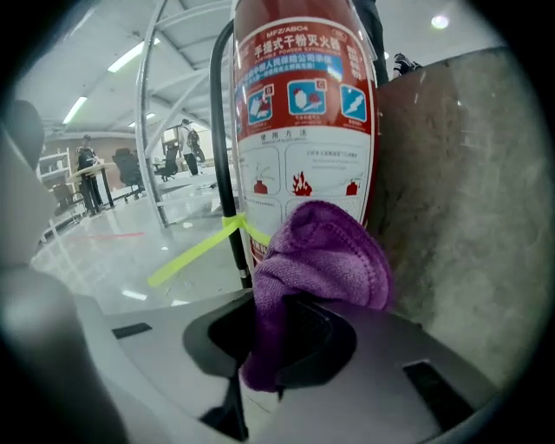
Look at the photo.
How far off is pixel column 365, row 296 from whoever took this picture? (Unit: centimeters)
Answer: Approximately 7.5 cm.
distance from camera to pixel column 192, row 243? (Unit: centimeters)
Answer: Approximately 36.2 cm.
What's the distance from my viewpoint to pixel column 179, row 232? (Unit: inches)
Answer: Approximately 16.8 in.
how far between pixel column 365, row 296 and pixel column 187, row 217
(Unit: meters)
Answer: Approximately 0.679 m.
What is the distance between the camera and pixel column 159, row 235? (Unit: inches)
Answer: Approximately 16.2 in.
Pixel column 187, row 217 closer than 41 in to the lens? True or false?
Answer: True.
